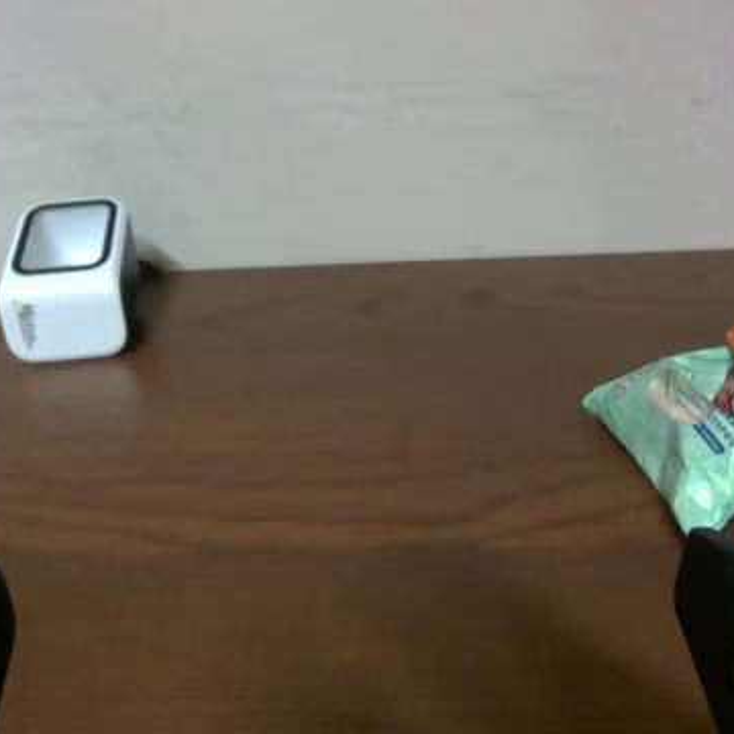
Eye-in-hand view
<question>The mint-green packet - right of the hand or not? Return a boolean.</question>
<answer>True</answer>
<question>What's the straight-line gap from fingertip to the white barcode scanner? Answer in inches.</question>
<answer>Roughly 16.6 inches</answer>
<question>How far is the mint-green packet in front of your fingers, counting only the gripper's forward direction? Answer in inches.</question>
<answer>Roughly 7.3 inches</answer>
